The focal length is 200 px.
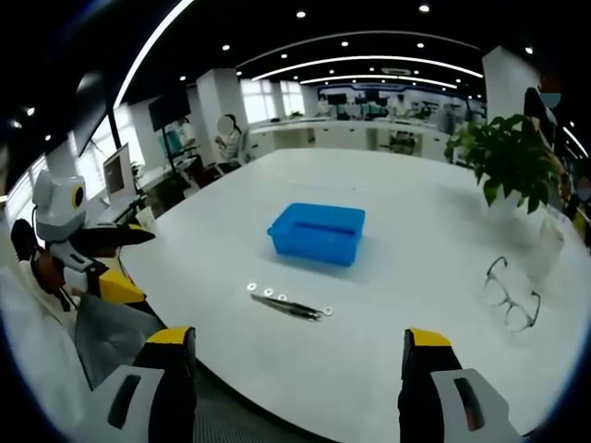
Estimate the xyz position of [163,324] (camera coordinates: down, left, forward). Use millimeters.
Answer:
(160, 242, 267)

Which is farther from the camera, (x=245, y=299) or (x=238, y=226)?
(x=238, y=226)

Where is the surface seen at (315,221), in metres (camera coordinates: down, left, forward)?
(-0.031, -0.038, 0.425)

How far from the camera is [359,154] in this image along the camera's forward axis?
2.940 feet

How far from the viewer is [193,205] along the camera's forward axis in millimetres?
669

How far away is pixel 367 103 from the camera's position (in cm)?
414.3

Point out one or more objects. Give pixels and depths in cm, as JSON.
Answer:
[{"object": "blue container", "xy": [316, 232], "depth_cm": 41.5}, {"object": "tweezers", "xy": [291, 307], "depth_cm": 27.6}]

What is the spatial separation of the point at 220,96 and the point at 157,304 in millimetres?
4223

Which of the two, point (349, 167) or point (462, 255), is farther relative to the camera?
point (349, 167)

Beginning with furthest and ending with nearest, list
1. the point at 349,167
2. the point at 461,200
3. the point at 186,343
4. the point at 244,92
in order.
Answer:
the point at 244,92 > the point at 349,167 > the point at 461,200 > the point at 186,343

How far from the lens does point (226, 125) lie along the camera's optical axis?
5.942 ft

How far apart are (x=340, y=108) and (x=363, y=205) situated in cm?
547.0

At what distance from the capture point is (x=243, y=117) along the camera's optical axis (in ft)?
12.43

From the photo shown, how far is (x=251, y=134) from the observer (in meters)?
3.13

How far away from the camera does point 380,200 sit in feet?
1.62

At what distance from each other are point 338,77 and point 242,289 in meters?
6.53

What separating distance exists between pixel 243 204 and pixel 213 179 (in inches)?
75.94

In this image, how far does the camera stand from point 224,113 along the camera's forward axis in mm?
3272
